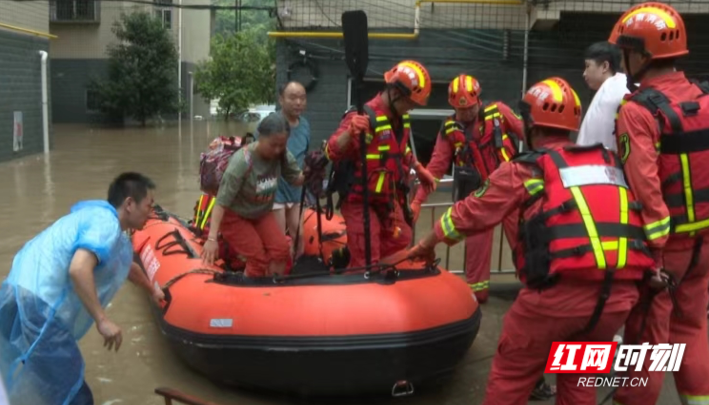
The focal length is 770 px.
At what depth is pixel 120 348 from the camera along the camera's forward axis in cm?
546

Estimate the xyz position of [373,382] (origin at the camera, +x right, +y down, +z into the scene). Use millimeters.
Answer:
(105, 1010, 4305)

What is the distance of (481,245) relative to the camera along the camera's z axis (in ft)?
20.5

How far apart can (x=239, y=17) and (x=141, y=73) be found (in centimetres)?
1144

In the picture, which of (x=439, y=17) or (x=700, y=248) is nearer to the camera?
(x=700, y=248)

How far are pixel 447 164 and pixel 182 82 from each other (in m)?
30.3

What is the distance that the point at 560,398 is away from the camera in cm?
351

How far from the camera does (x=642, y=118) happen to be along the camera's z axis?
136 inches

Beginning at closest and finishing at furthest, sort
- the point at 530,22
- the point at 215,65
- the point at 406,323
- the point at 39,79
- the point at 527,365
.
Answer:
the point at 527,365 → the point at 406,323 → the point at 530,22 → the point at 39,79 → the point at 215,65

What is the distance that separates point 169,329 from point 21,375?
1410 mm

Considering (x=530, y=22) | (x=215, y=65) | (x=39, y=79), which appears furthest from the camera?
(x=215, y=65)

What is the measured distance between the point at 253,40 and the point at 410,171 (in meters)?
33.5

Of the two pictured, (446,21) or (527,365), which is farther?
(446,21)

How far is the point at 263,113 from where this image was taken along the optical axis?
37.8 meters

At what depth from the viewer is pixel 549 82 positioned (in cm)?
359

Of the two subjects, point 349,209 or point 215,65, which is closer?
point 349,209

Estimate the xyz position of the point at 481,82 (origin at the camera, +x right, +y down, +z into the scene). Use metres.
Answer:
(1.98, -1.88, 11.99)

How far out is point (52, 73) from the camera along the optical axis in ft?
96.2

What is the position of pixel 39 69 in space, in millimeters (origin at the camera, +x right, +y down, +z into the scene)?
(-7591, -3212, 18531)

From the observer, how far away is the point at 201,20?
4009 cm

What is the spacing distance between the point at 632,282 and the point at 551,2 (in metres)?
7.97

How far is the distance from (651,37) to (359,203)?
2233 mm

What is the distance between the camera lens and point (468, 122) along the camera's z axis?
6.25 meters
